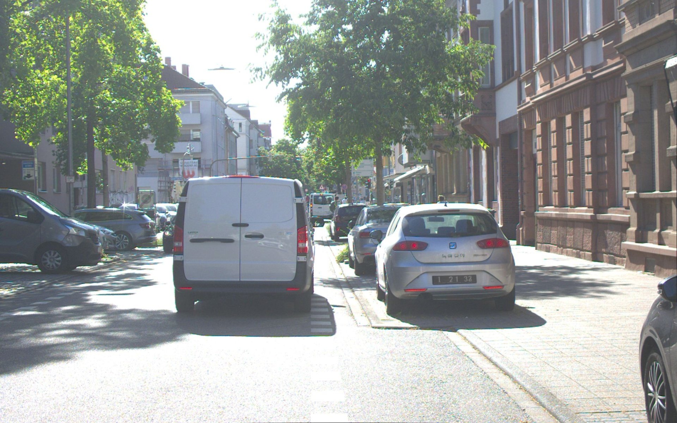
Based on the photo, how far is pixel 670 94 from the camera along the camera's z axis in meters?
22.1

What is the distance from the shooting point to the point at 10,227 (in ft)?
89.6

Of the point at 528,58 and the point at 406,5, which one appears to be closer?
the point at 406,5

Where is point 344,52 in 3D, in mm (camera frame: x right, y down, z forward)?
(208, -3745, 29412)

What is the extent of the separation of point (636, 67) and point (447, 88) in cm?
757

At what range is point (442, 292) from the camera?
15554 mm

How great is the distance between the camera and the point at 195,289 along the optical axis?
51.0ft

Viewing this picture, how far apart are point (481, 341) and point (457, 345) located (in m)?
0.26

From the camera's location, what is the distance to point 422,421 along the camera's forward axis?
8356mm

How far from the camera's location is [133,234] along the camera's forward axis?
41.7 m

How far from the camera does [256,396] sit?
30.8 ft

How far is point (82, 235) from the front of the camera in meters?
27.4

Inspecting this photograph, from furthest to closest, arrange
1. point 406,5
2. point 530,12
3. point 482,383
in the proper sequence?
point 530,12
point 406,5
point 482,383

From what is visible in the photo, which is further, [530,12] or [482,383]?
[530,12]

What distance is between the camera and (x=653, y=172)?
76.6ft

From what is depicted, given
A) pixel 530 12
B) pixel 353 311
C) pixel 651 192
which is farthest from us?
pixel 530 12

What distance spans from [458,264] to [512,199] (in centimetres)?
2566

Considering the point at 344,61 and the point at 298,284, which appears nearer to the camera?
the point at 298,284

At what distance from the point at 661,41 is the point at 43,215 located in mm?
13887

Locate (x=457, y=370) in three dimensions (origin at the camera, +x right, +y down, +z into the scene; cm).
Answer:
(109, 146, 1086)

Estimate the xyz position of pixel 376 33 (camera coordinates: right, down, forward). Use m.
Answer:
(0.96, -4.14, 28.95)

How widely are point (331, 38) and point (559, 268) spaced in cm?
1071

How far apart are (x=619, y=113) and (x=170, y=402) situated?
18982 mm
